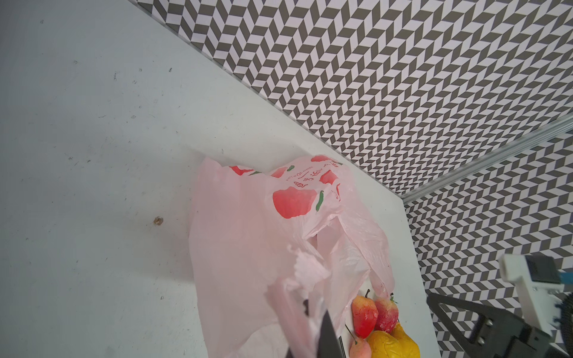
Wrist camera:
pixel (287,73) range from camera (cm)	52.9
more distant of pixel (149,32) / pixel (408,294)	pixel (408,294)
pixel (116,53) z-depth (cm)	36.5
pixel (493,41) observed depth (cm)	45.2
